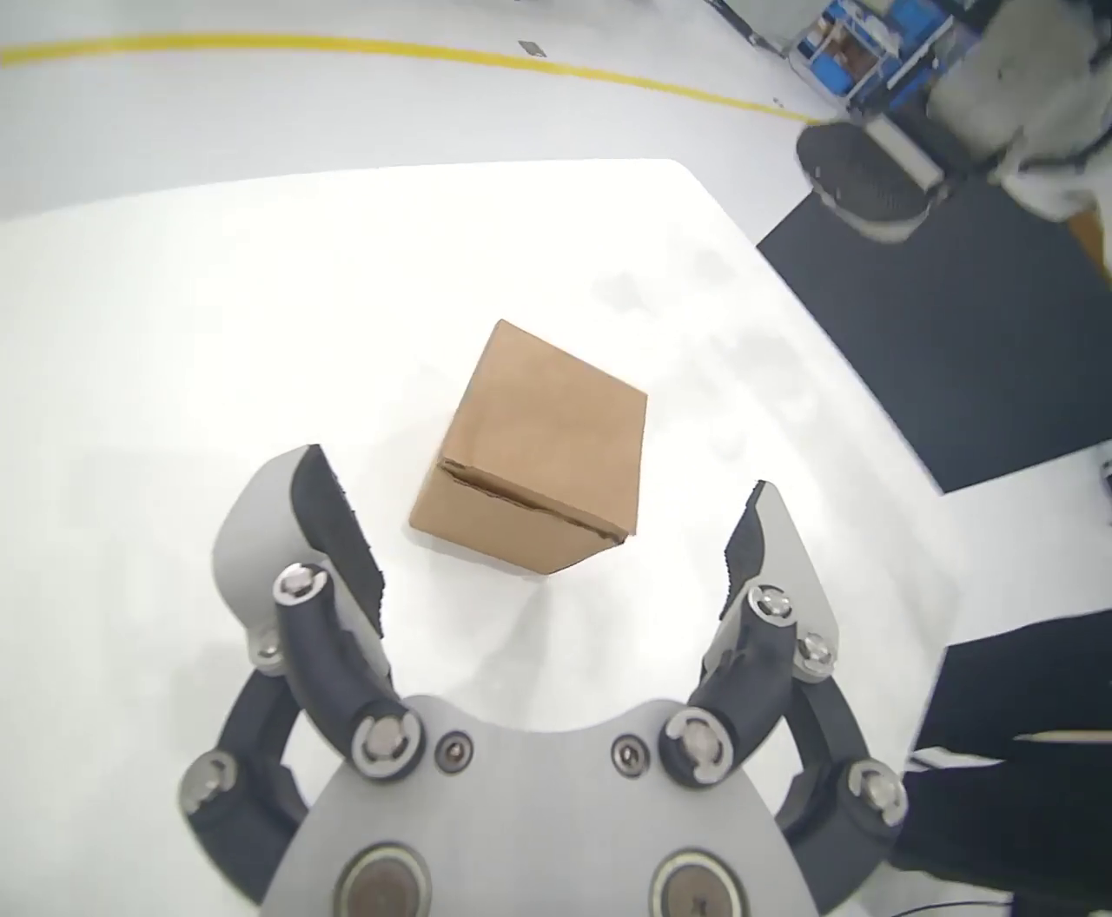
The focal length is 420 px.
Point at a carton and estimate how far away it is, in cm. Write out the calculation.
Position in the image: (539, 451)
Edges: (451, 420), (637, 505)
Size in pixels = sqrt((637 - 451)^2 + (505 - 420)^2) = 205 px
Physical size: about 8.0 cm
Distance from the camera = focal length * physical size / size in pixels = 420 * 8.0 / 205 = 16.4 cm
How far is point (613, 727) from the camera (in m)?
0.06
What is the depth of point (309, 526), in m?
0.08
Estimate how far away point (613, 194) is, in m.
0.42
